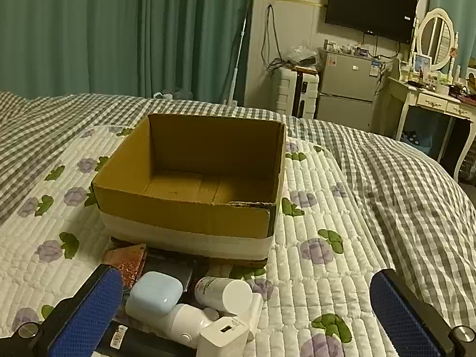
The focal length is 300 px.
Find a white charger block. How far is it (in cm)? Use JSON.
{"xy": [222, 339], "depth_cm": 23.7}
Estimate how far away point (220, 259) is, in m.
0.355
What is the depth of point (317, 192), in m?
0.496
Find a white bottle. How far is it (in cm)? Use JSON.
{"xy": [230, 296], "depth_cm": 29.3}
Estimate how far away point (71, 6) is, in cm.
118.6
